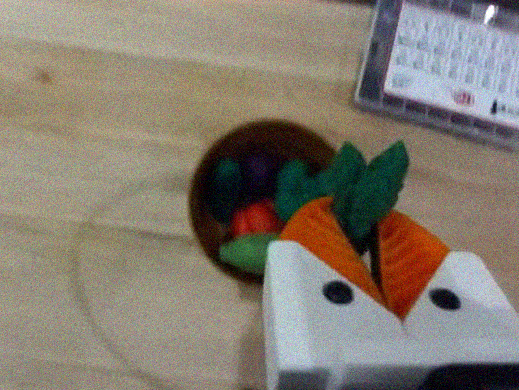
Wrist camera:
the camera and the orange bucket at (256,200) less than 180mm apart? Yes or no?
No.

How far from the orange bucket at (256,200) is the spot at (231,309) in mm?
120mm.

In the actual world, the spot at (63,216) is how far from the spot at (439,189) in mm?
403mm.

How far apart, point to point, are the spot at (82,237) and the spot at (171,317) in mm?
124mm.

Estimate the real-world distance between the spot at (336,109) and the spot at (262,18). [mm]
131mm.

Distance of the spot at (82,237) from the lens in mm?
406mm.

